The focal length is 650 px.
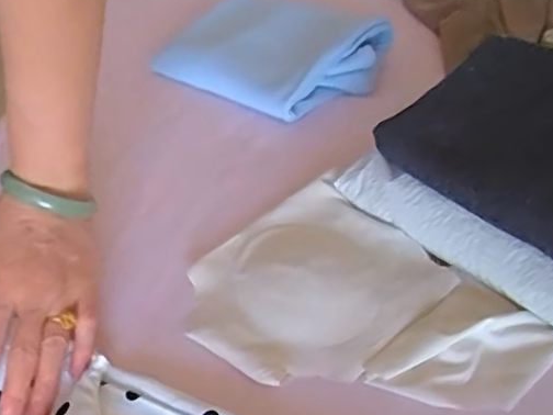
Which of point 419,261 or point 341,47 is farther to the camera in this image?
point 341,47

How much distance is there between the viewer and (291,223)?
1.689 feet

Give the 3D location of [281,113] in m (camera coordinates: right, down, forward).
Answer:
(0.004, -0.083, 0.612)

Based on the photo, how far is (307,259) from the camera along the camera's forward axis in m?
0.486

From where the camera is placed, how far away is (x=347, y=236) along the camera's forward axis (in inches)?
20.02

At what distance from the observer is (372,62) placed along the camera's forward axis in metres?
0.644

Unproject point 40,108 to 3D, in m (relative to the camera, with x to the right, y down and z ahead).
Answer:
(-0.145, -0.059, 0.412)

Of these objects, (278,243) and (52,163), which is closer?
(52,163)

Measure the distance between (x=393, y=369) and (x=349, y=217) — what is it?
14.4 cm

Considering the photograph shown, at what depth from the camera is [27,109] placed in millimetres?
414

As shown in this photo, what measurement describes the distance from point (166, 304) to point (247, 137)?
8.60 inches

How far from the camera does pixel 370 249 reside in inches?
19.53

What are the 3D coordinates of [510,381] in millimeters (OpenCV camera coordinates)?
(149, 111, 407)

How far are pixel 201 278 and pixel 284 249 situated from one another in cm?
6.6

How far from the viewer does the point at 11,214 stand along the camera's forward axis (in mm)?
440

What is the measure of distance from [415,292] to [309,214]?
0.360 ft

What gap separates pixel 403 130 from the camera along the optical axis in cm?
50.1

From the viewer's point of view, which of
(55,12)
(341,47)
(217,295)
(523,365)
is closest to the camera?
(55,12)

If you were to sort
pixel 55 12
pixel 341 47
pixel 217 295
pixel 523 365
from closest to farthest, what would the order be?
pixel 55 12
pixel 523 365
pixel 217 295
pixel 341 47

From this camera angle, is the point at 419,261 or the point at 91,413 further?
the point at 419,261

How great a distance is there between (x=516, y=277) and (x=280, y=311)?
16.4 cm

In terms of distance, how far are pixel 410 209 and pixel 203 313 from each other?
0.171m

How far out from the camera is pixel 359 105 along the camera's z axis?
65.0 centimetres
